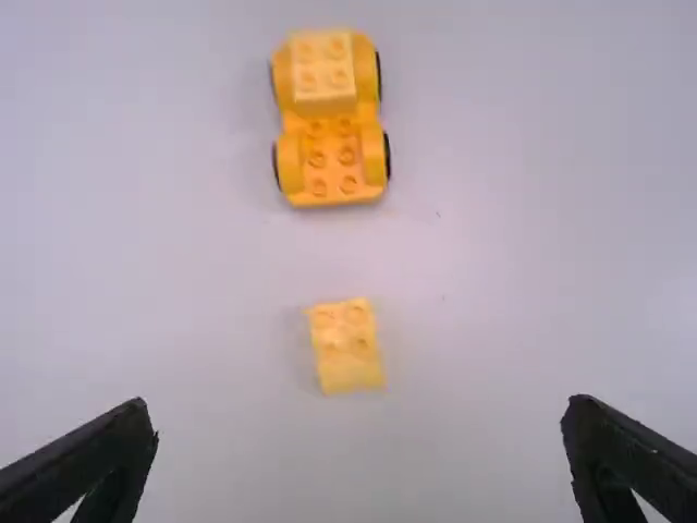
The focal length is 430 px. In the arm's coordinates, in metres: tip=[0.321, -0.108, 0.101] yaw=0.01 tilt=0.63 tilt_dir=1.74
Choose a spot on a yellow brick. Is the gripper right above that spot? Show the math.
Yellow brick: pixel (346, 347)
Going straight down, the gripper lands at: (387, 373)
Gap right in the picture ~ -0.019 m
Gap up in the picture ~ 0.014 m
Picture right, in the arm's axes = (cos(yaw), sin(yaw)) = (cos(0.01), sin(0.01)) = (1.000, 0.010)
Picture up, in the arm's axes = (-sin(yaw), cos(yaw)) = (-0.010, 1.000)
Move = gap right * picture right + gap up * picture up = -0.019 * (1.000, 0.010) + 0.014 * (-0.010, 1.000) = (-0.019, 0.014) m
Target = tip + move = (0.321, -0.108) + (-0.019, 0.014) = (0.302, -0.094) m
Distance to move = sqrt((-0.019)**2 + 0.014**2) = 0.024 m
Lined up (within 0.02 m)? 0.024 >= 0.02, so no
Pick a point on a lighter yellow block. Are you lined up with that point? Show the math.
Lighter yellow block: pixel (323, 68)
Going straight down, the gripper lands at: (387, 373)
Gap right in the picture ~ -0.027 m
Gap up in the picture ~ 0.153 m
Picture right, in the arm's axes = (cos(yaw), sin(yaw)) = (cos(0.01), sin(0.01)) = (1.000, 0.010)
Picture up, in the arm's axes = (-sin(yaw), cos(yaw)) = (-0.010, 1.000)
Move = gap right * picture right + gap up * picture up = -0.027 * (1.000, 0.010) + 0.153 * (-0.010, 1.000) = (-0.029, 0.153) m
Target = tip + move = (0.321, -0.108) + (-0.029, 0.153) = (0.292, 0.045) m
Distance to move = sqrt((-0.029)**2 + 0.153**2) = 0.156 m
Lined up (within 0.02 m)? 0.156 >= 0.02, so no
